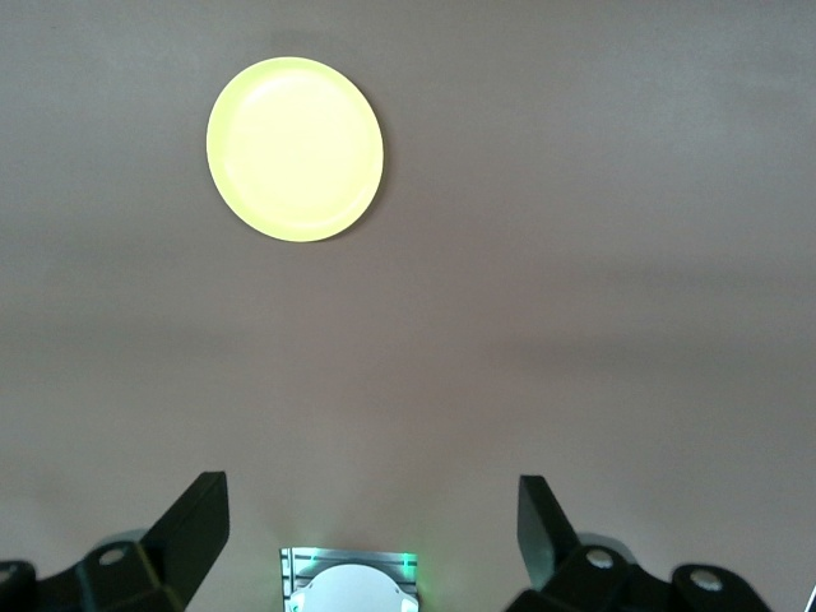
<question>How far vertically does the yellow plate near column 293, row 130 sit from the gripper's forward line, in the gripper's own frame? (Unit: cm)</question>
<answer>up: 20.4 centimeters</answer>
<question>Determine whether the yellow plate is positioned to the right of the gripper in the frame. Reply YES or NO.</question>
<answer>NO</answer>
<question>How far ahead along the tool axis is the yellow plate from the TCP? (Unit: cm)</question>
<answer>roughly 38.3 centimeters</answer>
